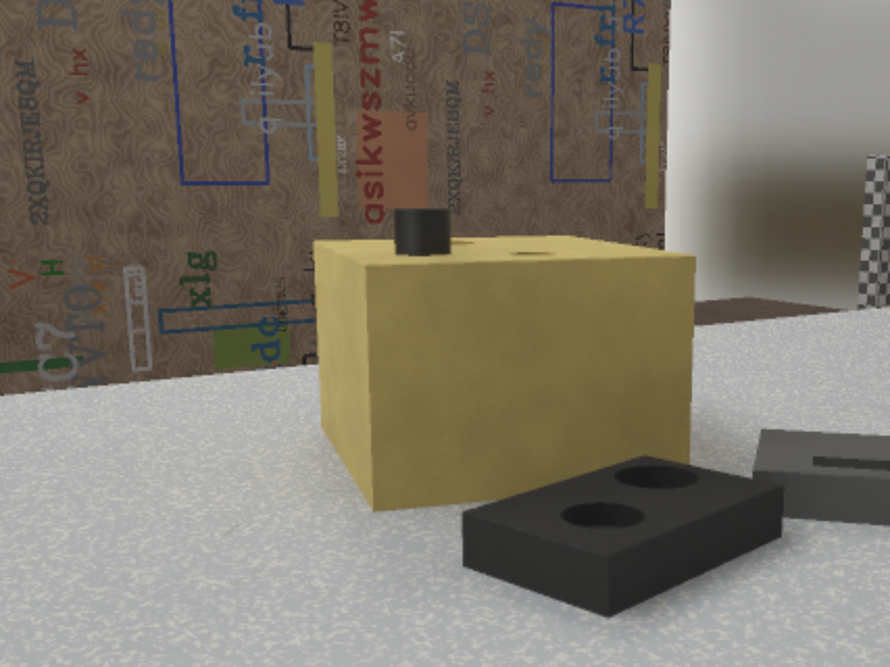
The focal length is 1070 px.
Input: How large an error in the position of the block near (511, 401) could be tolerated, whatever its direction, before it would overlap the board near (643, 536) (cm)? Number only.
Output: 1.6
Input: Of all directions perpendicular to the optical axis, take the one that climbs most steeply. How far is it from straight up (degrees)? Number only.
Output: 8
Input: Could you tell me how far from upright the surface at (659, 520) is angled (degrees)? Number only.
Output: 90
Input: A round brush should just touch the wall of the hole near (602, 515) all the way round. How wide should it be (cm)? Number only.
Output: 2.2
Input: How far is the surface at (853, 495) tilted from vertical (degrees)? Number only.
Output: 0
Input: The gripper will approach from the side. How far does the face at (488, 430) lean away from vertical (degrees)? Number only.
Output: 0
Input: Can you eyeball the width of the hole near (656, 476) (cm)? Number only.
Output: 2.5
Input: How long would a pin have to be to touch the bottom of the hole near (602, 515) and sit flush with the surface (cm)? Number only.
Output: 0.6
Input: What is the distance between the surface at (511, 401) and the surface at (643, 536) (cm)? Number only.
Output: 9.1
